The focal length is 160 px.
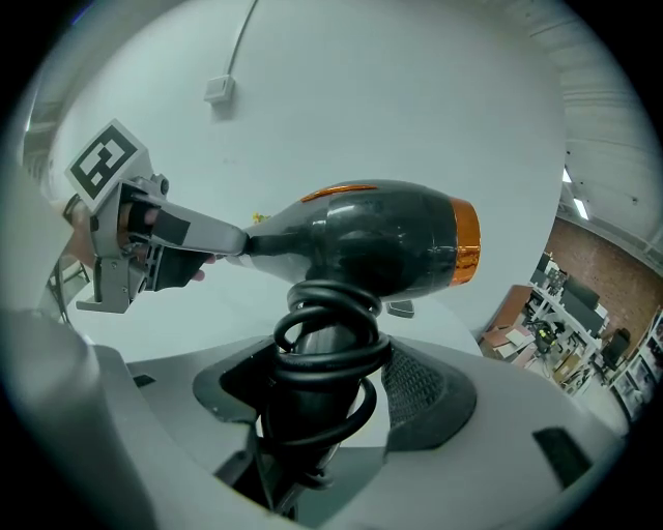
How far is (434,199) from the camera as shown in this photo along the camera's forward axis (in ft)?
0.300

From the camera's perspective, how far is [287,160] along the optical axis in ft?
1.403

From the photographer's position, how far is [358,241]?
3.69 inches

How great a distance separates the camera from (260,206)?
1.606 ft

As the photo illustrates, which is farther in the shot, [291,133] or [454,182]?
[454,182]

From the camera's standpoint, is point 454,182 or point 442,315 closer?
point 442,315

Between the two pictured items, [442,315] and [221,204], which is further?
[221,204]

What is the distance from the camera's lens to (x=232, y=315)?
28.2 cm

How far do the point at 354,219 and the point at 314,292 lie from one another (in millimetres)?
51

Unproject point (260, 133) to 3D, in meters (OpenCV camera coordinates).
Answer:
(-0.217, -0.409, 0.382)

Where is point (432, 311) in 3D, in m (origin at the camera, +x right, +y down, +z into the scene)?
(0.266, 0.123, 0.357)

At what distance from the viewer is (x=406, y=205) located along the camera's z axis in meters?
0.090

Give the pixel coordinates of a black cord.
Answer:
[333, 325]

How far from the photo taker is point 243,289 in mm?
355

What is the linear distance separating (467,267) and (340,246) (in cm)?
9.3

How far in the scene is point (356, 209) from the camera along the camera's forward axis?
9.4cm

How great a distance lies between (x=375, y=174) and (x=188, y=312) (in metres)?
0.619

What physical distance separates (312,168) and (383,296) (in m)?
0.473
